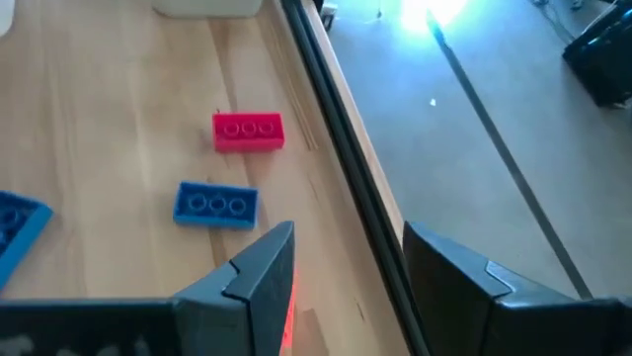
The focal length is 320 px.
* **claw tip to the blue block near x=213, y=206 distance (cm):** 18.8
